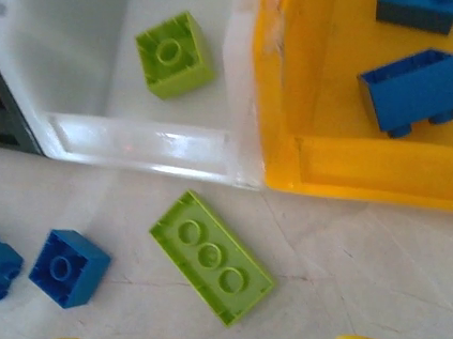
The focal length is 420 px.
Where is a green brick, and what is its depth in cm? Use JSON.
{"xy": [227, 276], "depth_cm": 20.4}
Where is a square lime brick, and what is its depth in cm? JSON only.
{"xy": [172, 49], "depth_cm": 21.5}
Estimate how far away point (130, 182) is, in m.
0.242
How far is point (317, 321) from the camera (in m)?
0.195
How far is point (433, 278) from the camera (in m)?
0.179
